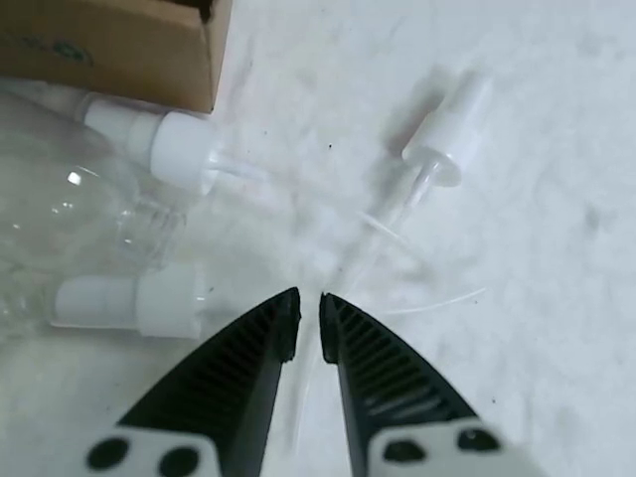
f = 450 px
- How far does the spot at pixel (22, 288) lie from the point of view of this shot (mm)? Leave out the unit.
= 135
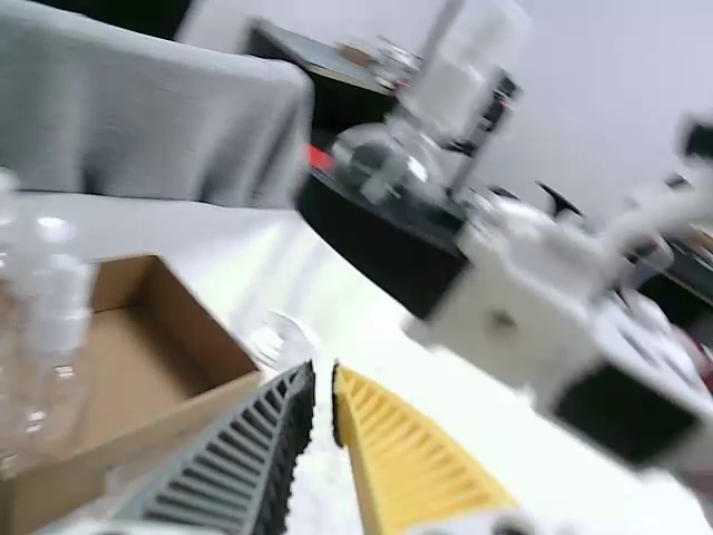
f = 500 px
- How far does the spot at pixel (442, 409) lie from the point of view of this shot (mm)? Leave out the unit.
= 460
